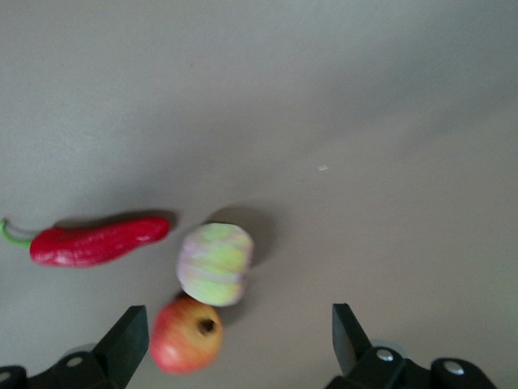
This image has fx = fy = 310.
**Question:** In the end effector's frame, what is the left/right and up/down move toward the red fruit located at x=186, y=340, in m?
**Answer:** left 0.063 meters, then down 0.103 meters

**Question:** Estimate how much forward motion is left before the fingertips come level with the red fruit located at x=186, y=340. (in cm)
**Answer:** 13.9 centimeters

